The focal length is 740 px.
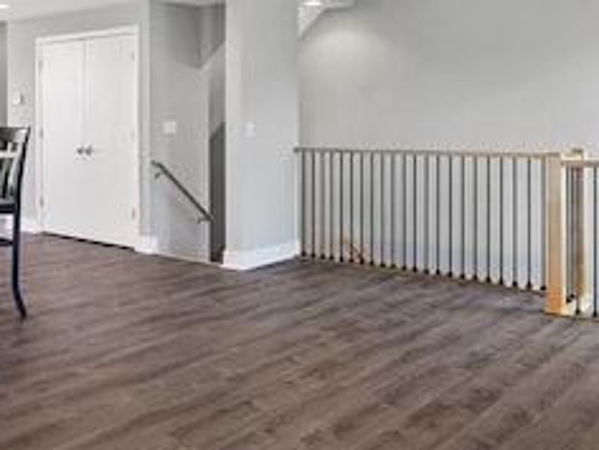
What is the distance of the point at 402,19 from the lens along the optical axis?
7580 millimetres

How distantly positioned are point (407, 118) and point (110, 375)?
4.78 metres

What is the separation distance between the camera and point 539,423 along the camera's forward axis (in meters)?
3.47

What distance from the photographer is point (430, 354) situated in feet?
14.3

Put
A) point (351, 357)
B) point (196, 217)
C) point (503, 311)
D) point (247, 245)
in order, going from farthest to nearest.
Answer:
point (196, 217), point (247, 245), point (503, 311), point (351, 357)

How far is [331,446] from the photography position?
3143 millimetres

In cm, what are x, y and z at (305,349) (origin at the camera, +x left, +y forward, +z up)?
(-1, 435, -69)

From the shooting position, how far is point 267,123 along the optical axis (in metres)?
6.63

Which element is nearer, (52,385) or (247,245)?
(52,385)

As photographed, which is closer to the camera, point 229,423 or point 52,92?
point 229,423

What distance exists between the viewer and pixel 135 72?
7.17 m

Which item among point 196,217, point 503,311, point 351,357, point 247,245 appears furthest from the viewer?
point 196,217

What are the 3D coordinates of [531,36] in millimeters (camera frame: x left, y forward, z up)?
(-2094, 6887, 1750)

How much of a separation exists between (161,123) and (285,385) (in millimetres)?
4174

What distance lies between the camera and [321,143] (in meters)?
8.45

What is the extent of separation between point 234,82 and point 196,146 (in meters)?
1.54

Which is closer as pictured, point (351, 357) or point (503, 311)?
point (351, 357)

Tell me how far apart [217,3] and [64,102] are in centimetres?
205

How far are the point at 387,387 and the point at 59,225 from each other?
5306 mm

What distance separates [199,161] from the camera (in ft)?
25.4

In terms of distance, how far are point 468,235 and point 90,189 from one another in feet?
12.9

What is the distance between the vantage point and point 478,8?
7113mm

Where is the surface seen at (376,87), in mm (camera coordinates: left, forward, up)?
(-791, 7880, 1486)
